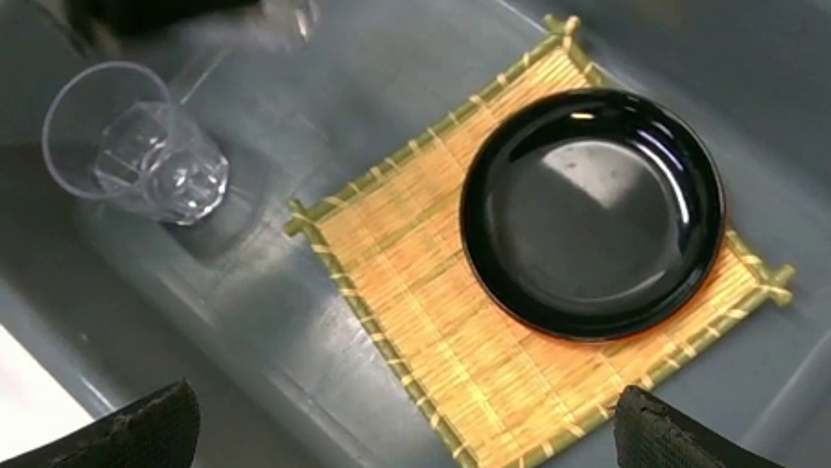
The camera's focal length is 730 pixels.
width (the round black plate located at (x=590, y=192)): 149mm
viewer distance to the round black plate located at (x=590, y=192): 435mm
